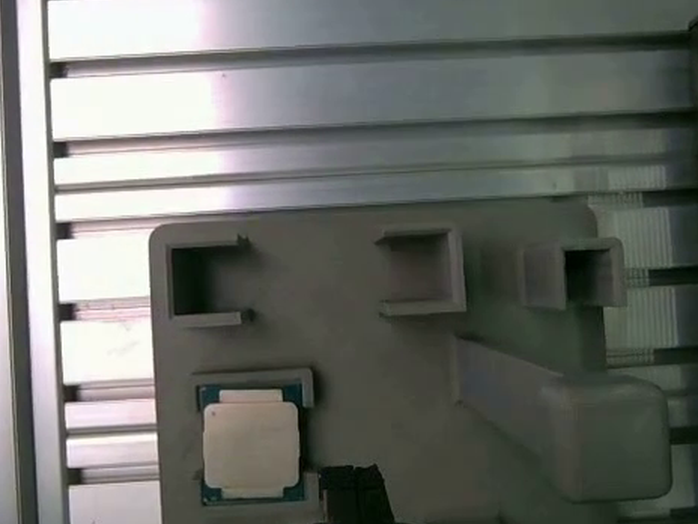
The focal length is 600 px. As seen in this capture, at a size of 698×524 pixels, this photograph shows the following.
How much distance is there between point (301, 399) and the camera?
27.2 centimetres

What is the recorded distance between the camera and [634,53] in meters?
0.308

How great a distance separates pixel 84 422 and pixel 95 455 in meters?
0.017

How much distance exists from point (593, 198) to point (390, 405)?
0.145 m

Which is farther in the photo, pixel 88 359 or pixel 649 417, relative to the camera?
pixel 88 359

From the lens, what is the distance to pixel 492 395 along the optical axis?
0.230 m

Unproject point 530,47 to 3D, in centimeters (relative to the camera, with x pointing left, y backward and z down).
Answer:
(-9.1, -30.4, -10.8)

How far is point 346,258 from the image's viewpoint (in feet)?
0.946

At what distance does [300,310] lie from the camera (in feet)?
0.938

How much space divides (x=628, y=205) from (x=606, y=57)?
0.075 meters

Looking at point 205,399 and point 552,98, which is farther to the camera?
point 552,98

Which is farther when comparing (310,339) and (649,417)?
(310,339)

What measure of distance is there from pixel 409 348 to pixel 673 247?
0.469ft

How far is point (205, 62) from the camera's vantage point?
0.957 ft

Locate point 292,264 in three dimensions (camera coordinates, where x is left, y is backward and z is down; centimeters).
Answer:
(2.7, -28.7, 0.1)

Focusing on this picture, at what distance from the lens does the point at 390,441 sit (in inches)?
11.31

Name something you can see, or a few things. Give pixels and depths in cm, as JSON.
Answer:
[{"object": "silvery square cpu", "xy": [250, 443], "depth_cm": 26.7}]

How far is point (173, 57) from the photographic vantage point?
291 mm
